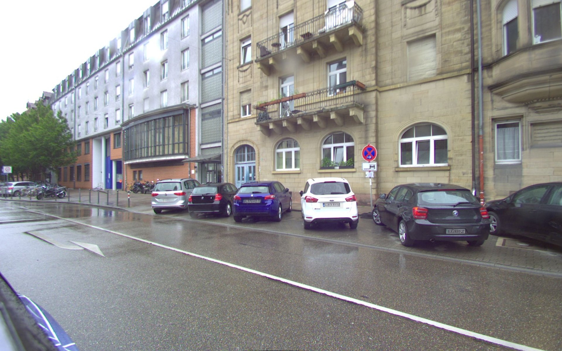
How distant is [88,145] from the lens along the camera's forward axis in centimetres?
4186

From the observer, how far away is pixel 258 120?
17132 mm

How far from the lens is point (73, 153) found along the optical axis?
1569 inches

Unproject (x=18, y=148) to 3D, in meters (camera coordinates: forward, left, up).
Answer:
(41.24, 36.47, 3.53)

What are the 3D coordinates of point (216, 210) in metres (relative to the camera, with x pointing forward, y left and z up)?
(11.64, 2.40, -1.39)

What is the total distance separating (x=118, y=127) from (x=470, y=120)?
3482 centimetres

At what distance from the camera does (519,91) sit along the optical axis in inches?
395

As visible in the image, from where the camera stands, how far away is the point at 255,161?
62.8ft

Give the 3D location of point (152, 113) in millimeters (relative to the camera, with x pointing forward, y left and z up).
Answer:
(26035, 11118, 5338)

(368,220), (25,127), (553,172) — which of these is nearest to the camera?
(368,220)

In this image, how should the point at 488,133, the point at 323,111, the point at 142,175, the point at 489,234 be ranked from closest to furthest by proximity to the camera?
the point at 489,234 → the point at 488,133 → the point at 323,111 → the point at 142,175

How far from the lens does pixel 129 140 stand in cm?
3014

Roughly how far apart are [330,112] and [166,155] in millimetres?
18481

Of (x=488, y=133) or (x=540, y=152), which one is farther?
(x=488, y=133)

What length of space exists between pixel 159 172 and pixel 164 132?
4121mm

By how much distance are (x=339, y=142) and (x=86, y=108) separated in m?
40.2

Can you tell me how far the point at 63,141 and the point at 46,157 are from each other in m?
2.74

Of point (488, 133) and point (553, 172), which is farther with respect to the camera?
point (488, 133)

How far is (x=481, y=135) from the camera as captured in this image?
11.1m

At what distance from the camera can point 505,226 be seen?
6.06m

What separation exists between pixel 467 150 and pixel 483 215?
649 cm

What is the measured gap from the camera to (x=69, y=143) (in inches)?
1578
